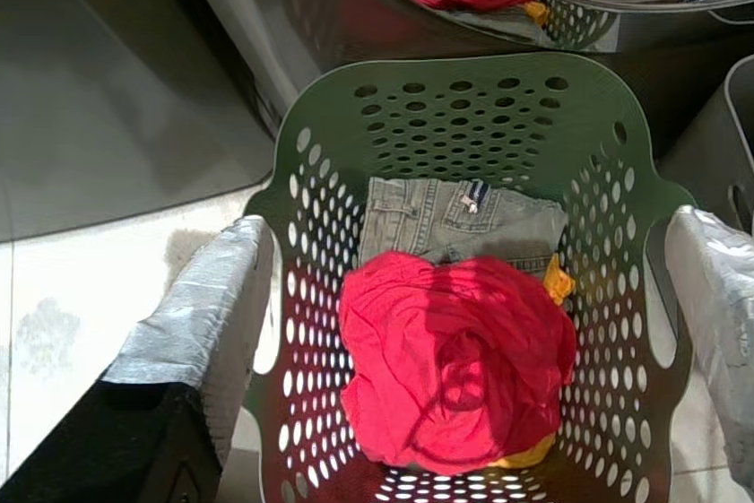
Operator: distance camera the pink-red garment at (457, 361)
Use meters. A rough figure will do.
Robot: 0.54 m.
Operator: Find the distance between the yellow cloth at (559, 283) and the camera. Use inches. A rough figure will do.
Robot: 24 in.
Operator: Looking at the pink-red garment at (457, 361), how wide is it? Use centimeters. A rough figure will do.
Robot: 23 cm.
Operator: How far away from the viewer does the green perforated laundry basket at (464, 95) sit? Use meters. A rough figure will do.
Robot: 0.51 m.
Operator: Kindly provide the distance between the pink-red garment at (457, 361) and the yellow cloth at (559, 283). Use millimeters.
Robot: 152 mm.
